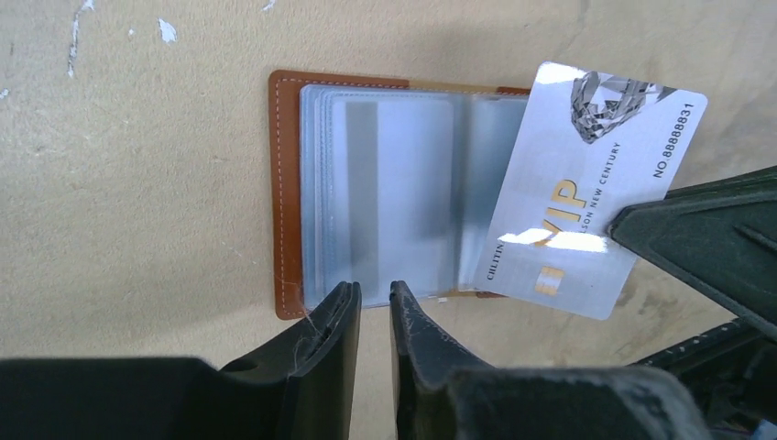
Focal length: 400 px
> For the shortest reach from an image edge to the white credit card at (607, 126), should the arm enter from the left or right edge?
right
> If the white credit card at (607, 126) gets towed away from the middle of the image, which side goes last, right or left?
left
